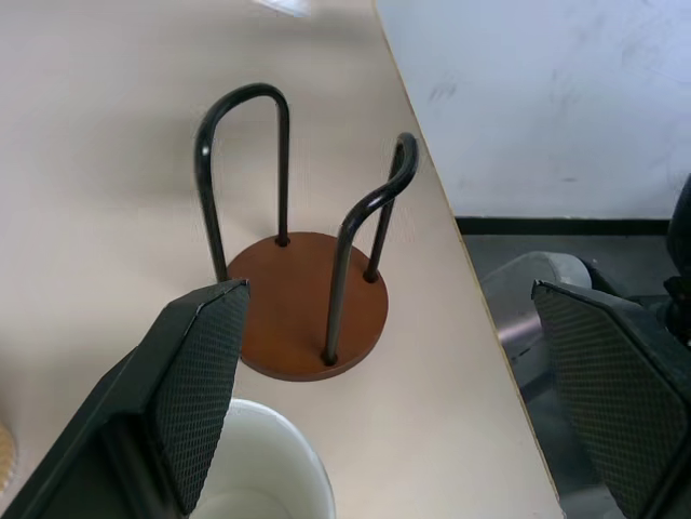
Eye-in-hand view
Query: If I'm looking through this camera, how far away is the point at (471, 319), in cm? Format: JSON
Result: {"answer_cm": 26.8}
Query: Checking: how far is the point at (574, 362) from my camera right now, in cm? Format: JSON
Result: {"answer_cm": 8.7}
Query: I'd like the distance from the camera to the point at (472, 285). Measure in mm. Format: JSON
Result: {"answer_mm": 284}
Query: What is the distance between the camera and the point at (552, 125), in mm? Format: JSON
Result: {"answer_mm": 869}
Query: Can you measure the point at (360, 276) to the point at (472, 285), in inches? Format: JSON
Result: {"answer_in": 3.0}
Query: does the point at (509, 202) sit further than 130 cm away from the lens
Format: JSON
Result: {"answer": false}
